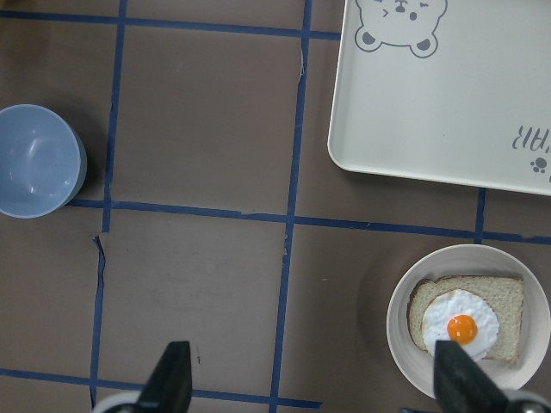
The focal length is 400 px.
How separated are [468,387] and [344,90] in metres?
0.44

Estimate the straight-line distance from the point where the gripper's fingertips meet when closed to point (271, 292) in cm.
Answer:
36.2

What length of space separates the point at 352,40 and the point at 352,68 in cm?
3.5

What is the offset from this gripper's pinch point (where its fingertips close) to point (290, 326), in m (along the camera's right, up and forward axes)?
(0.004, -0.096, 0.357)

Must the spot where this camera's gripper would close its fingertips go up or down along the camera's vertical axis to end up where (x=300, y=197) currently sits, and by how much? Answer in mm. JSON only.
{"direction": "up", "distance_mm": 71}

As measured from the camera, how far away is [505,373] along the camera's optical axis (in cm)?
49.7

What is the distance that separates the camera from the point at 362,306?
0.52 metres

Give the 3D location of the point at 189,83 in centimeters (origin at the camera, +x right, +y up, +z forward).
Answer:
(-11.4, 16.1, 51.6)

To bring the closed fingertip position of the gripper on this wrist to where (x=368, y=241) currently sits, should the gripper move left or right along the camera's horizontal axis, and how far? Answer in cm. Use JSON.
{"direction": "right", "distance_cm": 10.4}

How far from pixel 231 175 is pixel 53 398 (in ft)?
1.25

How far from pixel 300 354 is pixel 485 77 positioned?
0.42 meters

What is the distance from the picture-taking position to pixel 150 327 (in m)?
0.52

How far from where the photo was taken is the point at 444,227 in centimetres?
51.0

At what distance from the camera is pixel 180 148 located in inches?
20.39

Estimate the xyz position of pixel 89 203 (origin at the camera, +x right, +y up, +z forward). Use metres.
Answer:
(-0.247, 0.006, 0.523)

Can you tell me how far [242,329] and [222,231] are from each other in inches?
5.09

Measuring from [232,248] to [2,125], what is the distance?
12.70 inches

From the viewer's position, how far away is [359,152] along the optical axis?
50.8cm

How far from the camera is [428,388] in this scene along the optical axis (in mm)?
492

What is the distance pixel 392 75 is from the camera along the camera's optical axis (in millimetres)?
506

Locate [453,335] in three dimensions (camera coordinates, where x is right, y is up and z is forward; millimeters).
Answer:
(212, -154, 481)

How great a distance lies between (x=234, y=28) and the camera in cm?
51.3
